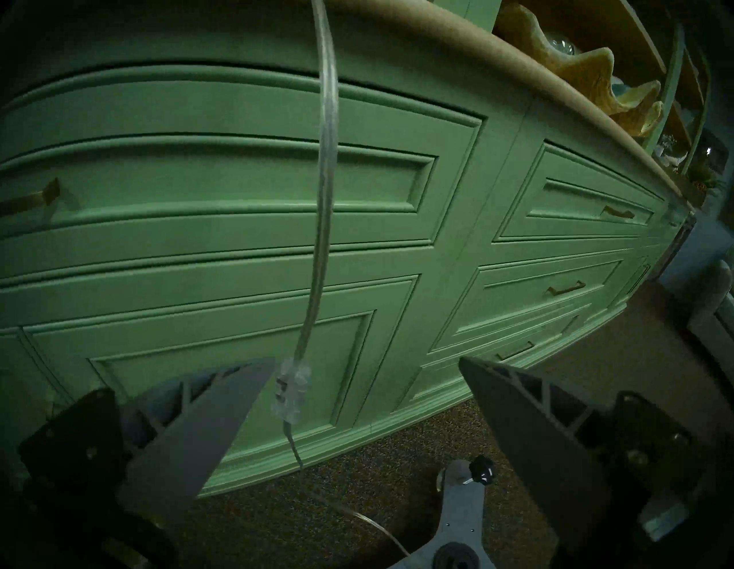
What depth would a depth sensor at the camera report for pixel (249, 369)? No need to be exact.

4 in.

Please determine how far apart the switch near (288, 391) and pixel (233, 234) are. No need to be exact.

5 in.

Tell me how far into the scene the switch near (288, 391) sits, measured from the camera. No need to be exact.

8 in.

